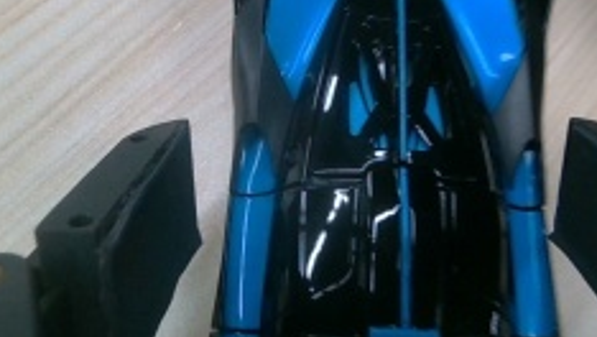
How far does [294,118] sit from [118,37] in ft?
0.195

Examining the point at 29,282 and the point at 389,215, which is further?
the point at 389,215

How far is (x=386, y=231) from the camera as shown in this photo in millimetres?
101

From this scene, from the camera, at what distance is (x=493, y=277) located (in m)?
0.103

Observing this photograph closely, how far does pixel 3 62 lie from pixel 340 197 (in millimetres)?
92

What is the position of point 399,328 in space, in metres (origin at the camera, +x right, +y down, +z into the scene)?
(0.017, 0.027, 0.095)

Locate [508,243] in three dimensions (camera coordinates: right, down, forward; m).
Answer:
(0.040, 0.014, 0.104)

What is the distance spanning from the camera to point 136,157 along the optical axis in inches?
3.30

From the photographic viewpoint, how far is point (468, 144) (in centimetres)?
10.6

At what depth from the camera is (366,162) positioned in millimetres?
104

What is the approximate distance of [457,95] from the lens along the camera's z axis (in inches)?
4.23

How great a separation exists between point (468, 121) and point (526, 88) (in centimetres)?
1.5

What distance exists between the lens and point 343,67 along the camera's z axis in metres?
0.108

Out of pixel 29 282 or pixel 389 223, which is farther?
pixel 389 223

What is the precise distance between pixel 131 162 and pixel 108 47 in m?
0.068

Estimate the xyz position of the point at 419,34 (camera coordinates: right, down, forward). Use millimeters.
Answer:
(25, -27, 109)

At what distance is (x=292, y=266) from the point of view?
0.104 m

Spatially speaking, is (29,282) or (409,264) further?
(409,264)

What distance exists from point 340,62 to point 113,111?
59mm

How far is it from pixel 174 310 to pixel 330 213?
0.148 ft

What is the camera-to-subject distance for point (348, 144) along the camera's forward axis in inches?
4.14
